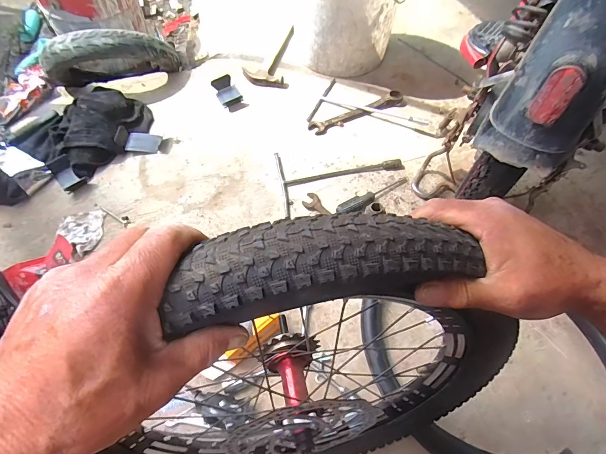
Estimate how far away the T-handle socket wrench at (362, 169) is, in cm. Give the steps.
Edges: (281, 186), (402, 163)
Physical size across the view ≈ 27.9 cm
Apparent size = √((402 − 281)² + (186 − 163)²) = 123 px
Focal length ≈ 350 px
Depth = focal length × physical size ÷ apparent size = 350 × 27.9 ÷ 123 = 79.4 cm
